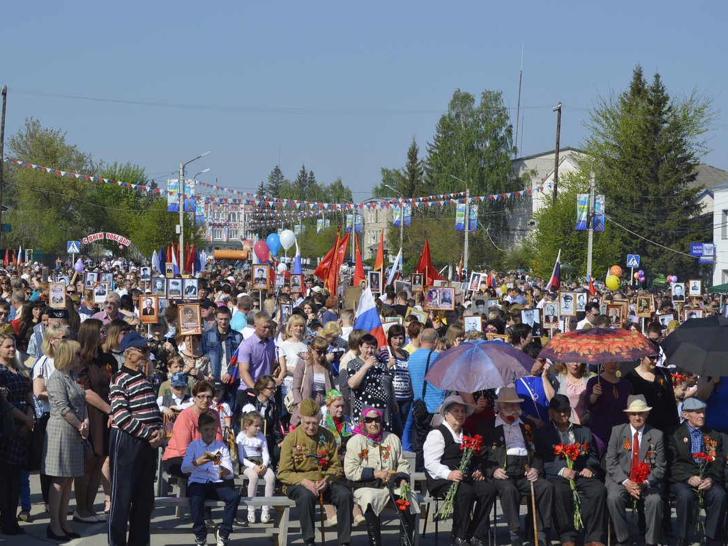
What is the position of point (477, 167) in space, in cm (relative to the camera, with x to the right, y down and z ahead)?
(906, -846, 7648)

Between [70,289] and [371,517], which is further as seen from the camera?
[70,289]

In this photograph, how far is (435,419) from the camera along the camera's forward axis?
9.13m

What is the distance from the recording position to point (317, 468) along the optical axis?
8207 millimetres

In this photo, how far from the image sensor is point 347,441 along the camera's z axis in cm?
874

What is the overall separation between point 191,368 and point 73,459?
107 inches

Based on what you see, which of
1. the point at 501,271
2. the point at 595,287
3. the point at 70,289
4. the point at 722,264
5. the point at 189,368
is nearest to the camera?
the point at 189,368

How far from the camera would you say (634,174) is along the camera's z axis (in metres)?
58.4

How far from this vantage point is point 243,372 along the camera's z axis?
10471 millimetres

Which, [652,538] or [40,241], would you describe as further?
[40,241]

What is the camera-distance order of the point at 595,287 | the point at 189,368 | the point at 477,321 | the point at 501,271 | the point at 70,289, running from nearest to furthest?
the point at 189,368 < the point at 477,321 < the point at 70,289 < the point at 595,287 < the point at 501,271

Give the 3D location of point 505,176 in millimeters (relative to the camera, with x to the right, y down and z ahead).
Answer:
(11390, -7806, 77065)

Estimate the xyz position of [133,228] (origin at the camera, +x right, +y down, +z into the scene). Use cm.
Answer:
(-1771, -338, 7300)

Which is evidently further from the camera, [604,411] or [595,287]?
[595,287]

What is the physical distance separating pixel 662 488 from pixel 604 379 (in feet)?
3.61

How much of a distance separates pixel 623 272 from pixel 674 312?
37858 millimetres

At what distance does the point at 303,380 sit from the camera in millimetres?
9978

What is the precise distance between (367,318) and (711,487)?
6.67 m

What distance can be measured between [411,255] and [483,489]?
62840 millimetres

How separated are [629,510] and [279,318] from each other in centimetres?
864

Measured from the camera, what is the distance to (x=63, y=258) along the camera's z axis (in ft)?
238

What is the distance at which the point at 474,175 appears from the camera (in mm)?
76099

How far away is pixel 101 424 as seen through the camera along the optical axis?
8.27m
